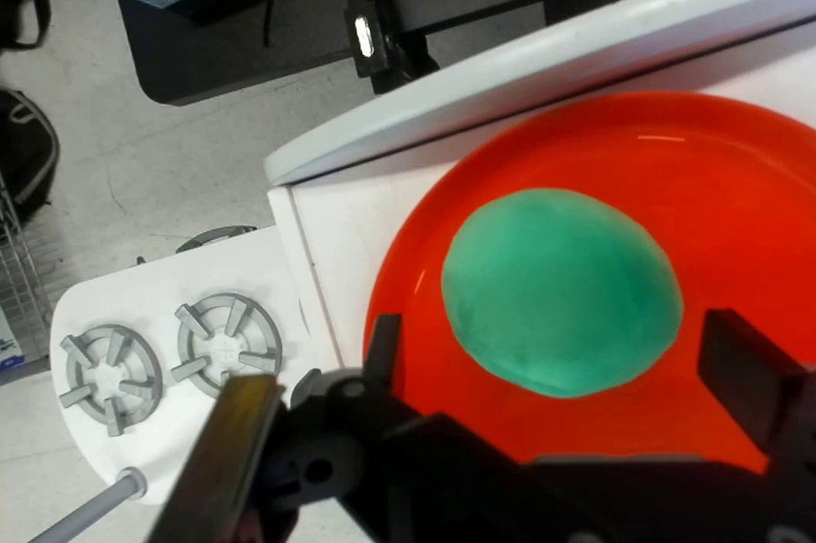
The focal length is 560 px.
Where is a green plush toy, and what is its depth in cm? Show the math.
Location: (561, 291)
Edges: (450, 250), (675, 339)
Size in the image = √((675 - 450)² + (339 - 250)²) = 242 px
True size ≈ 6.8 cm
Distance = focal length · true size / size in the image = 560 · 6.8 / 242 = 15.7 cm
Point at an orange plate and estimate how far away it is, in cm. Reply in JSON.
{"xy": [799, 227], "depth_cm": 17.7}
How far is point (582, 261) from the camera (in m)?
0.145
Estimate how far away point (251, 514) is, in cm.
8.6
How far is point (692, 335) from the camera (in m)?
0.193
